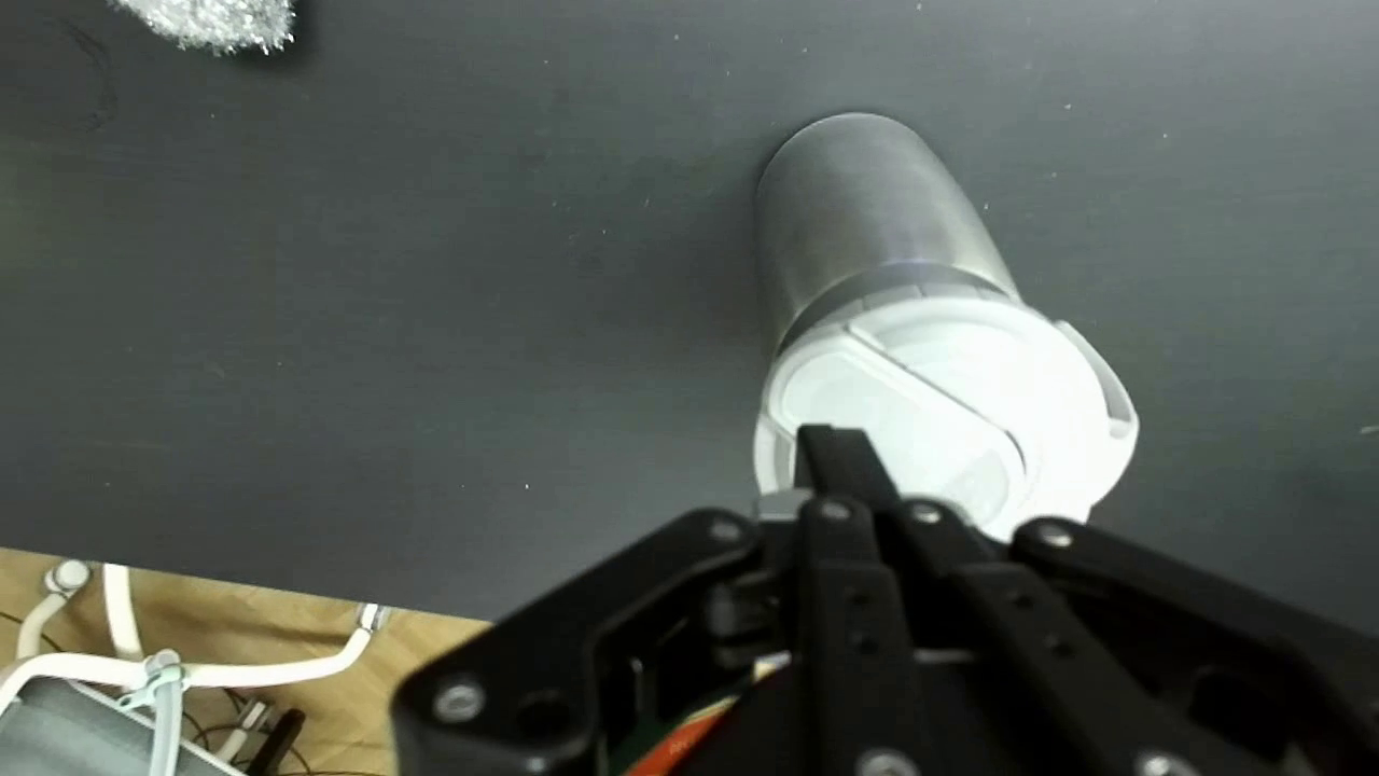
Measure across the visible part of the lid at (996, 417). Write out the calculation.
True size ≈ 9.8 cm
Edges: (770, 372), (1132, 445)
Size in pixels = √((1132 - 770)² + (445 - 372)²) = 369 px
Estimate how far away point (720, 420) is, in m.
0.485
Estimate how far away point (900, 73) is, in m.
0.381
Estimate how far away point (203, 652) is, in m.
1.777
